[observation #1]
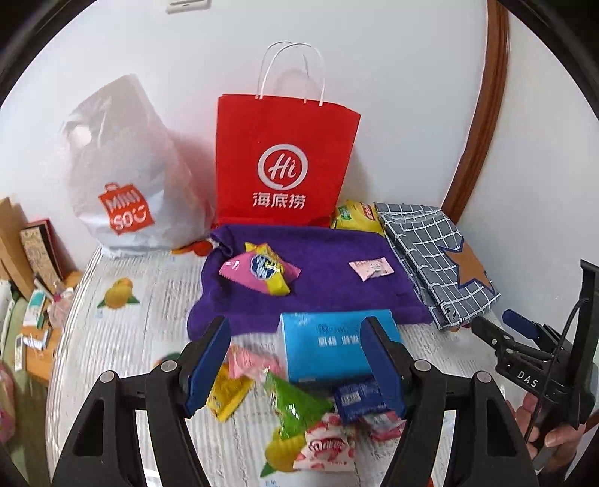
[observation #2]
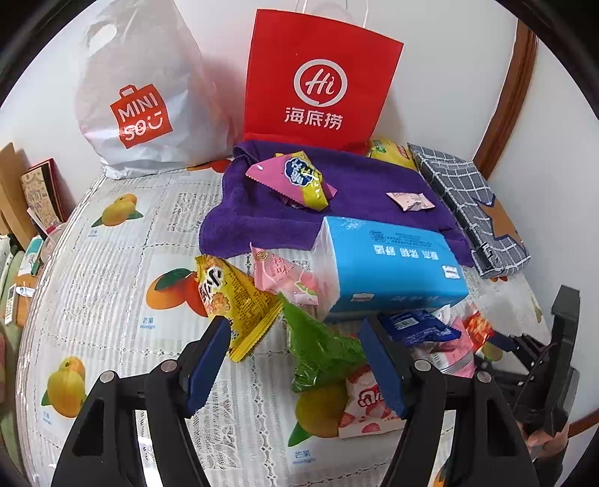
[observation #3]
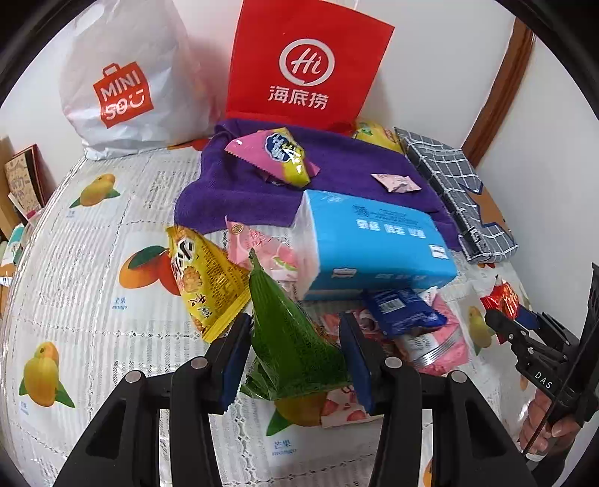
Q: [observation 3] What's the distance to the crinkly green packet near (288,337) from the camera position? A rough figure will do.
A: 9 cm
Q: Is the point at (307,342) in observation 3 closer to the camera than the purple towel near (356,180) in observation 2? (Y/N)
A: Y
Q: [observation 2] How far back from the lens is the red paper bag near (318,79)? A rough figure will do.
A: 27 cm
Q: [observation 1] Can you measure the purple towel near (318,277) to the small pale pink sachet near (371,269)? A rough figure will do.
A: 10 cm
